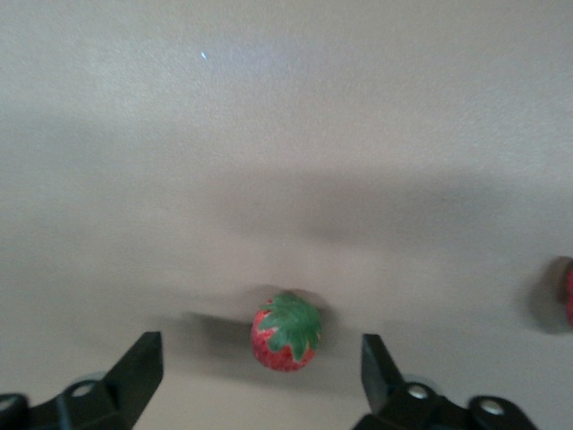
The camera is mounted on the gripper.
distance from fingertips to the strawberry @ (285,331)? 2.6 centimeters
